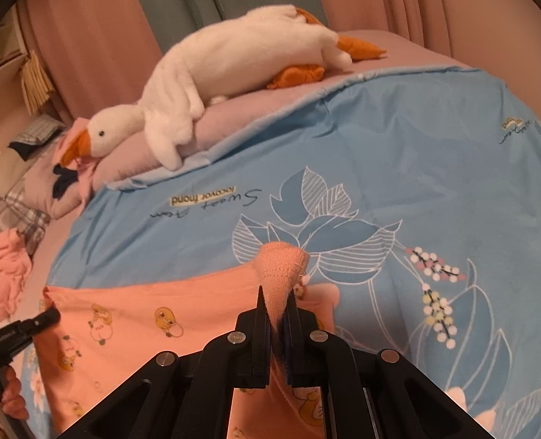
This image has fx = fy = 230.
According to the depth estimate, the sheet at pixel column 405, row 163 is 26.3 cm from the camera.
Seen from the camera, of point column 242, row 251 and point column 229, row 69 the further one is point column 229, row 69.
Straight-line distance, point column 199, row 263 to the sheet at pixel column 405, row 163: 29.0 cm.
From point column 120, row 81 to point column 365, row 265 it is 146.4 cm.
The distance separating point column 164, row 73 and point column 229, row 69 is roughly 14.1 cm.
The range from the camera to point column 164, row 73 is 38.3 cm.
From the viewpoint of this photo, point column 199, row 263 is 25.7 cm away.
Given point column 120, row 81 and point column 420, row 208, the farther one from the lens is point column 120, row 81.
